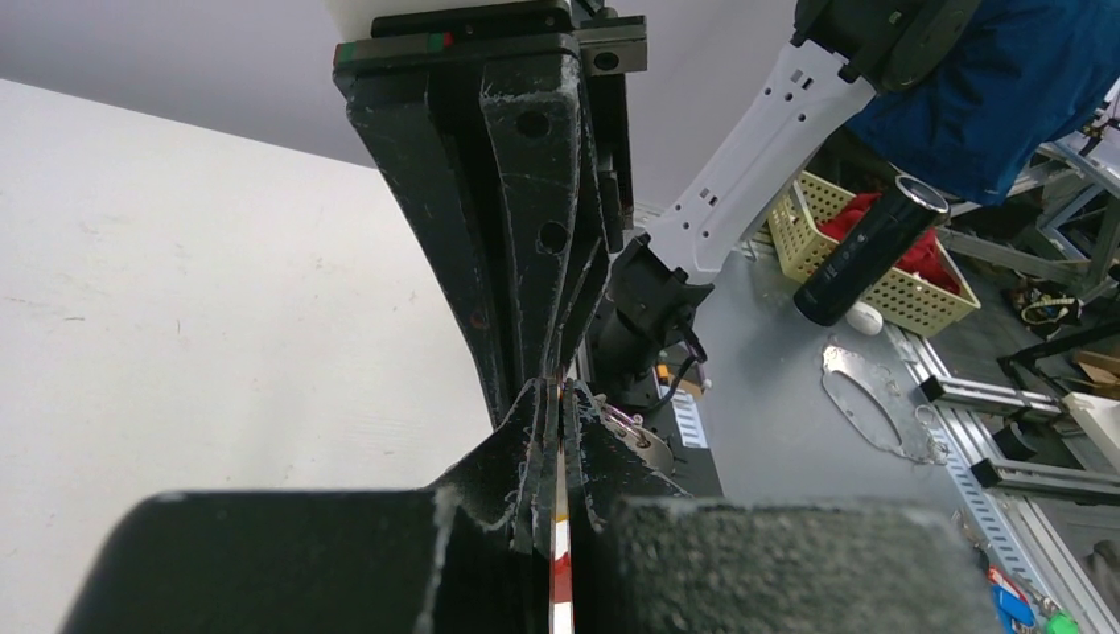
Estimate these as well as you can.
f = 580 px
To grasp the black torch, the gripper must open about 66 millimeters.
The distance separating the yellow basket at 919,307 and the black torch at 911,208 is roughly 243 millimeters.
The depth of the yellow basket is 849 millimeters.
